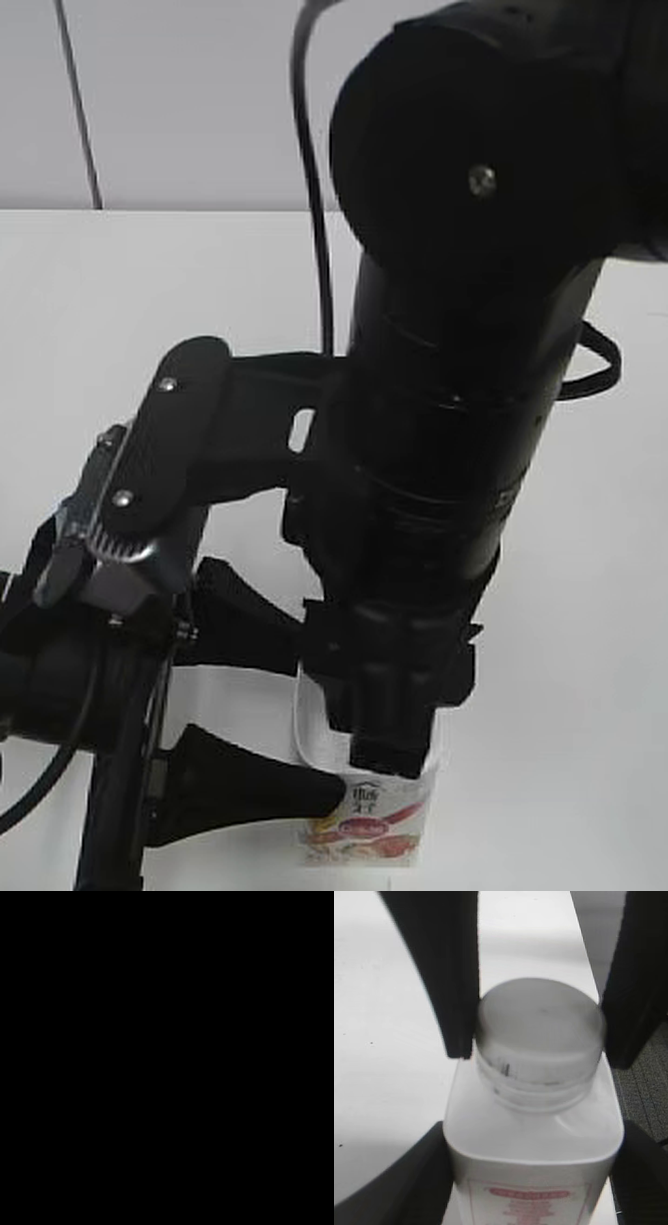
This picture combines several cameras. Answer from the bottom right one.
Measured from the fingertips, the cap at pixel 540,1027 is 48 millimetres away.
